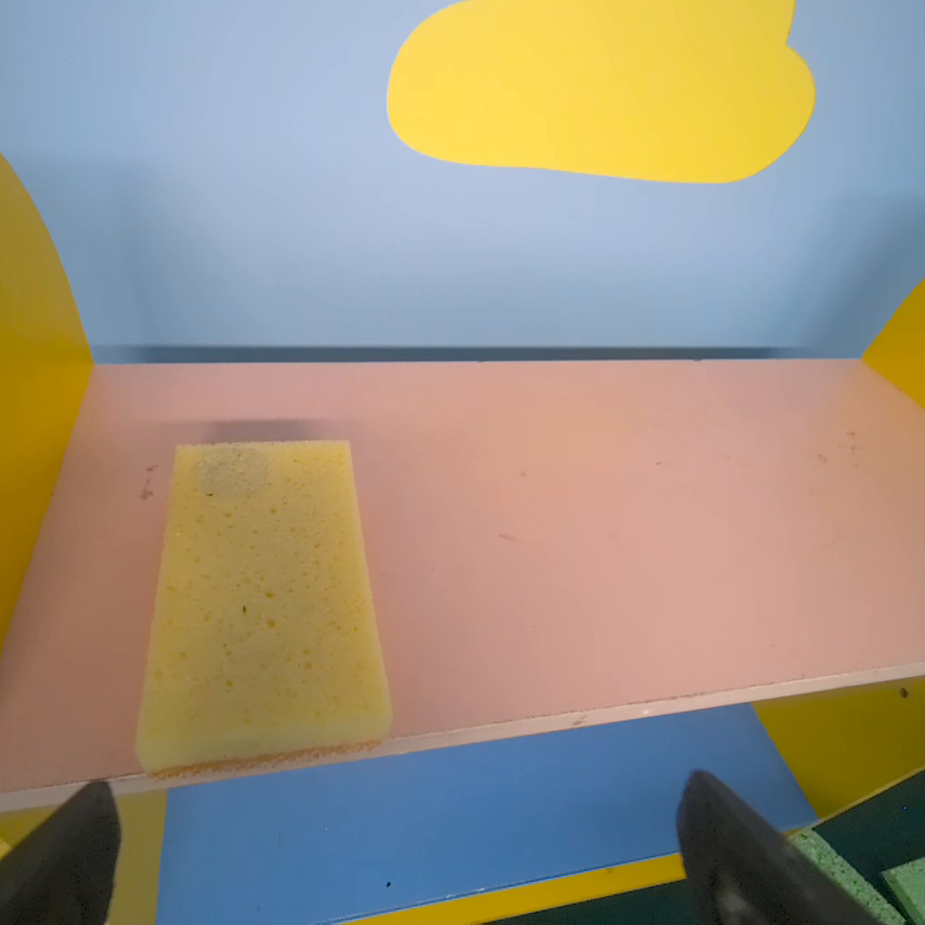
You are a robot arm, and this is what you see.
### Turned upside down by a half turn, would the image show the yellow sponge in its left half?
No

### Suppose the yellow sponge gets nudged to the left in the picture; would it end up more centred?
No

